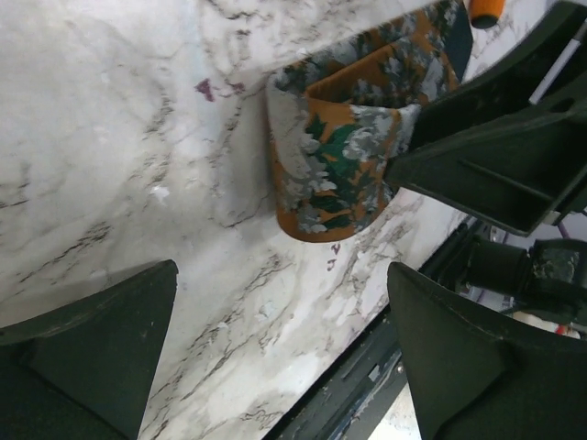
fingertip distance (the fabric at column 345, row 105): 0.069 meters
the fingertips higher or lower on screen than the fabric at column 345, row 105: lower
